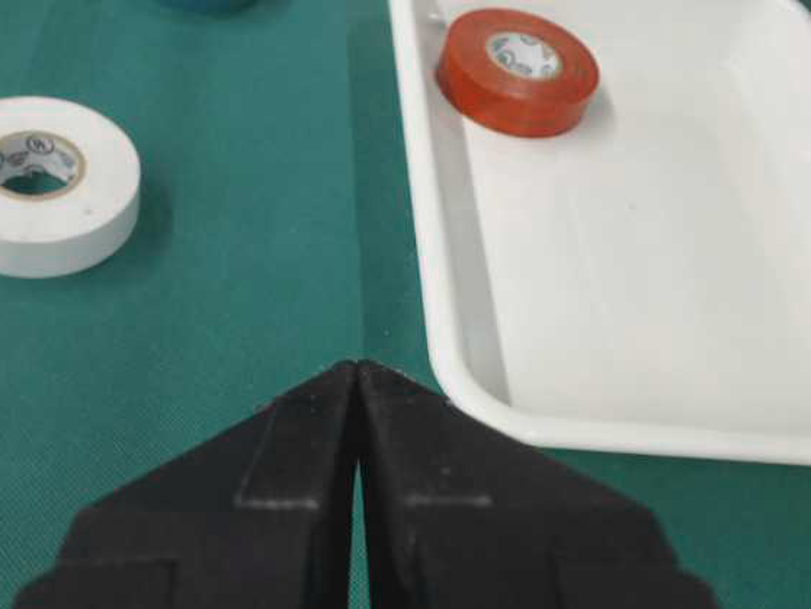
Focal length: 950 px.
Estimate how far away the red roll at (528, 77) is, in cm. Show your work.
Actual size: about 7.0 cm
Opposite edges: (443, 49), (590, 98)
Size in the image = sqrt((590 - 443)^2 + (98 - 49)^2) = 155 px
Depth = focal length * actual size / size in the image = 950 * 7.0 / 155 = 42.9 cm
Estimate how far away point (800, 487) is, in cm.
34.5
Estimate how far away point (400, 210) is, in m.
0.388
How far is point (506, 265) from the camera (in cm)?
38.2
